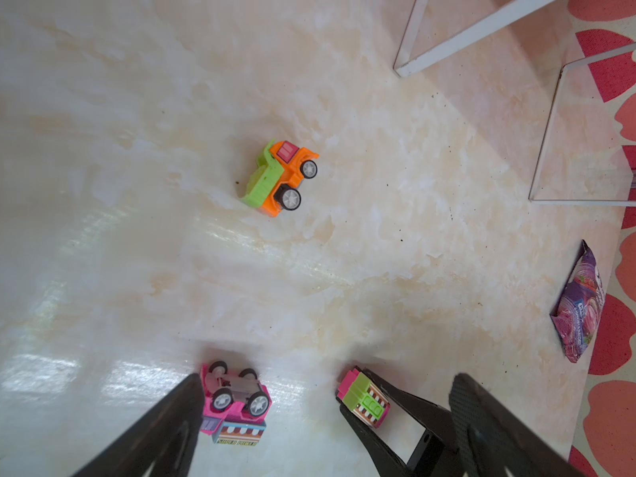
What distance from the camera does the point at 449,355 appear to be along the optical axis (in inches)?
12.10

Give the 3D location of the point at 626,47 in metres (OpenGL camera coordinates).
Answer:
(0.411, 0.238, -0.333)

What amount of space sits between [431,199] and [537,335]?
338mm

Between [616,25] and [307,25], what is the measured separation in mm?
527

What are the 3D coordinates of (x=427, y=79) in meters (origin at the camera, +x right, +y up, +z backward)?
(0.106, 0.144, -0.251)

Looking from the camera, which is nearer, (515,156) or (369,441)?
(369,441)

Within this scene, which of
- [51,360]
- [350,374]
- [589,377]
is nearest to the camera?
[51,360]

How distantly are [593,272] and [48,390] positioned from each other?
0.69 m

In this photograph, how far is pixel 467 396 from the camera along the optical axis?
0.276ft

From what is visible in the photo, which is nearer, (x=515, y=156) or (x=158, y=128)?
(x=158, y=128)

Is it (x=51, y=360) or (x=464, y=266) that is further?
(x=464, y=266)

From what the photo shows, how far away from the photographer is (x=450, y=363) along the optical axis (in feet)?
1.02

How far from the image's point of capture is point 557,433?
1.644 feet

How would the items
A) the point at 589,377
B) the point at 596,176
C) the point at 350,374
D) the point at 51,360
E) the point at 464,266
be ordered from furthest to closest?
the point at 589,377 > the point at 596,176 > the point at 464,266 > the point at 350,374 > the point at 51,360

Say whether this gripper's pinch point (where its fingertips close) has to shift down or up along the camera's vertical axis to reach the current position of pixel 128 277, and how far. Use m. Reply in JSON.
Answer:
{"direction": "up", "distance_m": 0.029}

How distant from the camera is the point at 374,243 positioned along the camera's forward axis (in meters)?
0.24

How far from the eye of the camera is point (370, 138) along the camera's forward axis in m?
0.23

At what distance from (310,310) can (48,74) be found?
0.634 feet

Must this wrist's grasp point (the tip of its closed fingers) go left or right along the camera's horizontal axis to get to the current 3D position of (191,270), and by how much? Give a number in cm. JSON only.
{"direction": "left", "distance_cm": 8.1}

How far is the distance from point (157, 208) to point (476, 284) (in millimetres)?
338

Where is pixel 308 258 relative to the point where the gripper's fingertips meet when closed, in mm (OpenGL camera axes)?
(-10, 35, -112)

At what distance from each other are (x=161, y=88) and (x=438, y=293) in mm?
292

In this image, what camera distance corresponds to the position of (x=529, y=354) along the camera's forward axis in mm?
411

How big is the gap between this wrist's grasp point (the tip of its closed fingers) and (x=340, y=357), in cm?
14.5

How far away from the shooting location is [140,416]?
0.537 ft

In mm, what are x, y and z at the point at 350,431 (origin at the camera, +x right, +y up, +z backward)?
(30, -163, -244)

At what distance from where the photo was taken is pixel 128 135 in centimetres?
14.8
